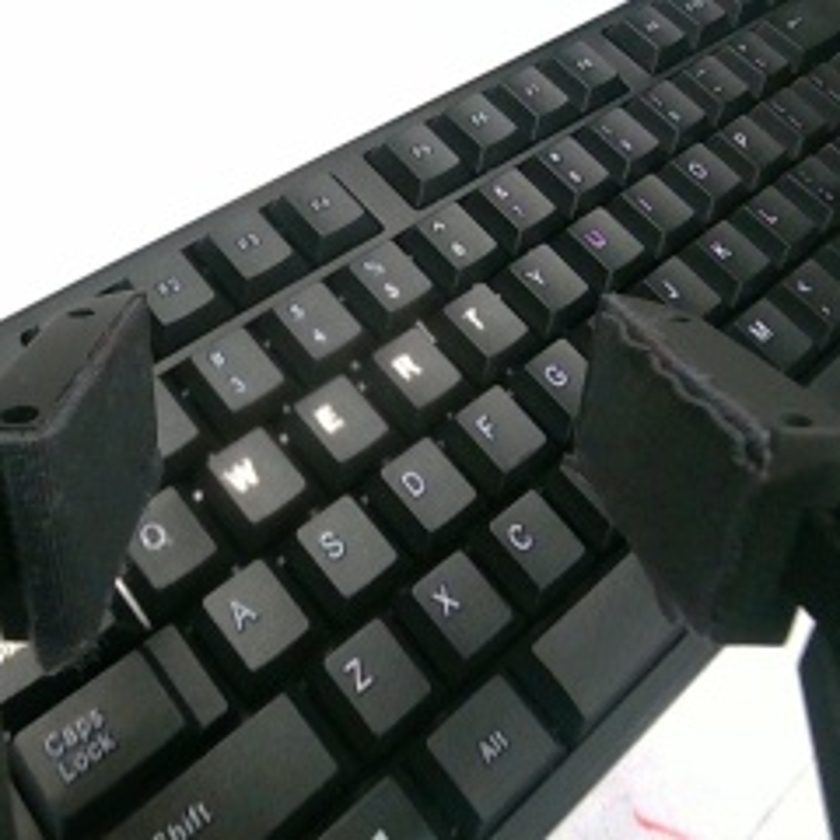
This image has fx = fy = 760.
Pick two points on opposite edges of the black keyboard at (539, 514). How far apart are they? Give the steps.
Real size ≈ 13.1 cm
Endpoints: (348, 145), (647, 723)
Size in pixels = √((647 - 348)² + (723 - 145)²) = 651 px
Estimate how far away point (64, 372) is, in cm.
8.3
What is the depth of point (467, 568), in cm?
12.9
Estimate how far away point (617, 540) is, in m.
0.138
